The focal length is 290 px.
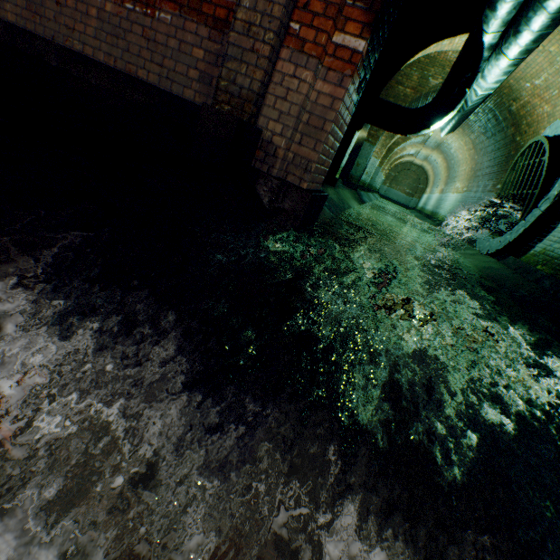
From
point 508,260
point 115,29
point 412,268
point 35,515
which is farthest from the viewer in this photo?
point 508,260

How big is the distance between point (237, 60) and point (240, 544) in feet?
11.1

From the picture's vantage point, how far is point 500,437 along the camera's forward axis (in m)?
1.64

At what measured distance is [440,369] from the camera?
76.2 inches

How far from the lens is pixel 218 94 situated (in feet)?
8.84

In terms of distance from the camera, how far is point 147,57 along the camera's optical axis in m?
3.04

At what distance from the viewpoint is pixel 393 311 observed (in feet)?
8.30

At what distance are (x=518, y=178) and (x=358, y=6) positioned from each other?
758 centimetres

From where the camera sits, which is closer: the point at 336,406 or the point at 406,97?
the point at 336,406

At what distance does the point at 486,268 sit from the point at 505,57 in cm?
409

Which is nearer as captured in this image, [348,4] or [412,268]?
[348,4]

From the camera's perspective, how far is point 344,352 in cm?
181

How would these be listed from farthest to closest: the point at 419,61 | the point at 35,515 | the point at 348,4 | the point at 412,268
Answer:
the point at 419,61 → the point at 412,268 → the point at 348,4 → the point at 35,515

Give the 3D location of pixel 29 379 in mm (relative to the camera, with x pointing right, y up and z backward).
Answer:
(-888, -352, -1037)

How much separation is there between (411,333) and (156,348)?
196 cm

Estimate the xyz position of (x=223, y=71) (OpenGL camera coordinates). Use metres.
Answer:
(-0.51, 1.90, -2.62)

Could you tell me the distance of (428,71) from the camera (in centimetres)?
917

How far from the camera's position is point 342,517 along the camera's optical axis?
1128mm

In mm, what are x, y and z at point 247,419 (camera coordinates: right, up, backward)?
(-96, -415, -868)

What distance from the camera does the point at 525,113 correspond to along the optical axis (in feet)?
27.4

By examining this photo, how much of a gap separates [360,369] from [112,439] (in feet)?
4.24

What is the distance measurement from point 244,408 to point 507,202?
9519 mm

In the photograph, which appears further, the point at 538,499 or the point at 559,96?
the point at 559,96
